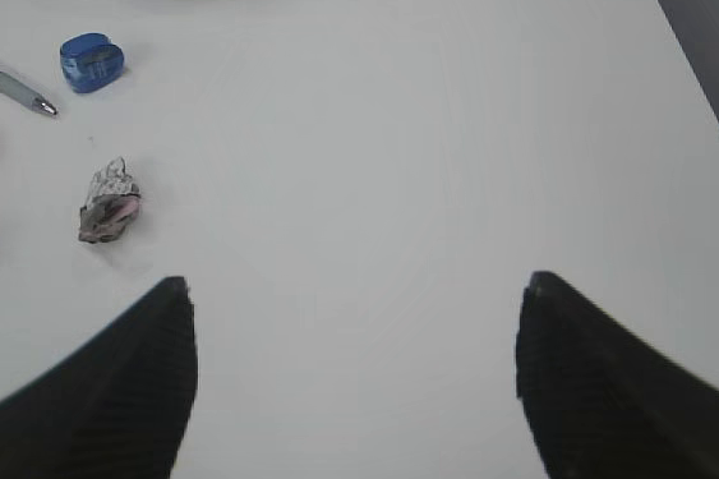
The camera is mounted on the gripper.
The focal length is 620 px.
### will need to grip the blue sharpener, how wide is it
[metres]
0.040 metres.

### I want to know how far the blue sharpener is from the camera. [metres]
0.430 metres.

